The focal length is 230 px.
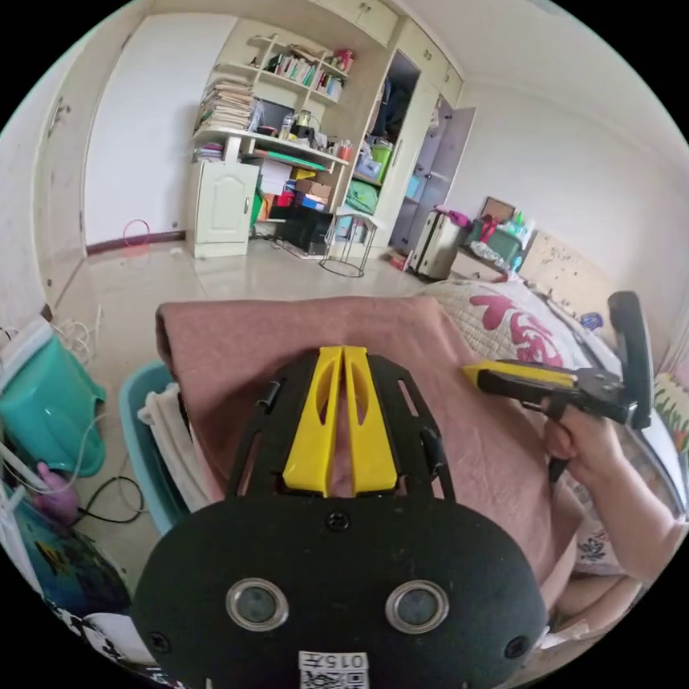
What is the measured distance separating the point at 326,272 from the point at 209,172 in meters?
1.087

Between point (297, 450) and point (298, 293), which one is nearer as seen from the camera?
point (297, 450)

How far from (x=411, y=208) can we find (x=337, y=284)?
1735 millimetres

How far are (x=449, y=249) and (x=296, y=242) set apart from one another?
1.487 meters

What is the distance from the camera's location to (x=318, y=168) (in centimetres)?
146.7

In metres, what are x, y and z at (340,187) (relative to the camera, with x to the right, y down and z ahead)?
(-0.032, -1.268, 1.564)

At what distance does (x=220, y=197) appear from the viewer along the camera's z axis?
1026 mm

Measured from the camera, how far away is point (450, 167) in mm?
1850

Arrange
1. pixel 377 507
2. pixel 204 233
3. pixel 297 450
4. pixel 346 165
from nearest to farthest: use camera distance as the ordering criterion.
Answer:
pixel 377 507 → pixel 297 450 → pixel 204 233 → pixel 346 165

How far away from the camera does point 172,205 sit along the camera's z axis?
1144mm

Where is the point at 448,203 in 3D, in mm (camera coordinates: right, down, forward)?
(1155, -1561, 2051)

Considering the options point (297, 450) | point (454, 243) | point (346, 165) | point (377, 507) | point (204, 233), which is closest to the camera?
point (377, 507)

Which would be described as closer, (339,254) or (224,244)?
(224,244)

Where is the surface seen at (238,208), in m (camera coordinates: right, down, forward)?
(-0.646, -0.826, 1.140)

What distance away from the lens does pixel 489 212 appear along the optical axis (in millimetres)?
1822

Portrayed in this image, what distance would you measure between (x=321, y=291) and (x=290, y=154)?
1.168 meters

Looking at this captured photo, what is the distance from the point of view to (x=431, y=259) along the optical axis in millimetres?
2087

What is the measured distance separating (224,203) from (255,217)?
0.962 ft

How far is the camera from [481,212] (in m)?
1.880

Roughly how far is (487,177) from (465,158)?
329 millimetres

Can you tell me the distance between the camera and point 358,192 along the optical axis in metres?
1.729

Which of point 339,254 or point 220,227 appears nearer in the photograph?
point 220,227

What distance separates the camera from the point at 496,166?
1607 mm
